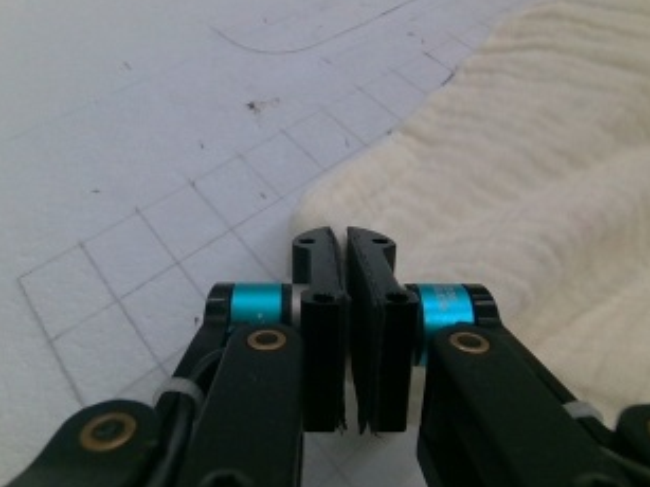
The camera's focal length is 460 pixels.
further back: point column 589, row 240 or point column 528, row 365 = point column 589, row 240
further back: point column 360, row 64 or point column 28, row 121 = point column 360, row 64
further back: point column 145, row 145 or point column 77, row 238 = point column 145, row 145
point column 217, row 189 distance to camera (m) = 0.15
